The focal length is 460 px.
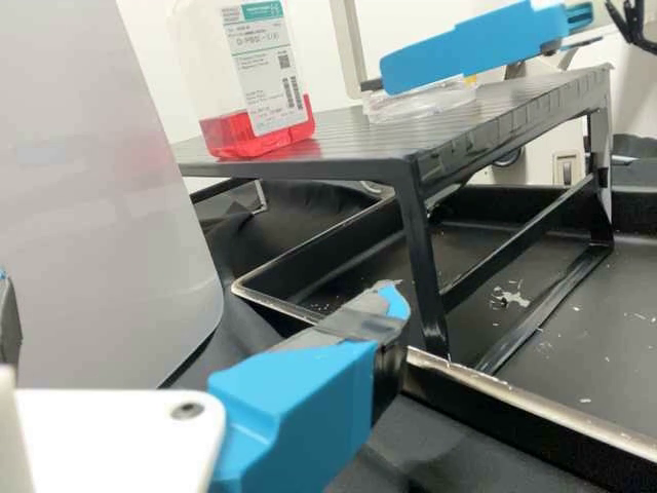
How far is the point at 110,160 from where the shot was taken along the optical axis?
0.333 metres

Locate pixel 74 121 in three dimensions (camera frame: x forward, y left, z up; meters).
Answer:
(0.314, 0.170, 0.085)

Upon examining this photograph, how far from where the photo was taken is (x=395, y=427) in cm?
26.7

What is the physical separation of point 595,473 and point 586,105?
0.252 metres

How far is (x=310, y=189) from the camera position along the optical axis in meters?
0.744

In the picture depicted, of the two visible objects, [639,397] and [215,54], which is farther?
[215,54]

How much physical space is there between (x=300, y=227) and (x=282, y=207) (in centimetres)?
12.7

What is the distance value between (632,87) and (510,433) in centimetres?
63.2

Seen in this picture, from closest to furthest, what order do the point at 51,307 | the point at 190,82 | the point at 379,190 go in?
the point at 51,307
the point at 190,82
the point at 379,190

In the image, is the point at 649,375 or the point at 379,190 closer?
the point at 649,375

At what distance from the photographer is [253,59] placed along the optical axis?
1.080ft

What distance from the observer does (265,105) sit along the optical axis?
0.339 m

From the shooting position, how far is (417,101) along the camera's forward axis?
1.103ft

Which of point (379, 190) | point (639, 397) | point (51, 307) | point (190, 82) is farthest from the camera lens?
point (379, 190)

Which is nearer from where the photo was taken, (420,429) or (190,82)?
(420,429)

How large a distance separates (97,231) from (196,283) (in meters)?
0.094

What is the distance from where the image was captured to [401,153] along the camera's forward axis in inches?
8.81

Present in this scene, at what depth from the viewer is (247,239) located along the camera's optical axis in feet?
2.165

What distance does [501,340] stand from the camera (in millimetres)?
307

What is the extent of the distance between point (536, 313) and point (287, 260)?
0.217 m

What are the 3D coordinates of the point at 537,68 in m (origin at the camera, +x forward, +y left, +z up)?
(0.522, -0.237, 0.202)

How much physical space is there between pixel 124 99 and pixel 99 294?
14.4 cm

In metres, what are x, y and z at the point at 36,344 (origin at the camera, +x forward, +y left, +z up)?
(0.293, 0.182, -0.061)
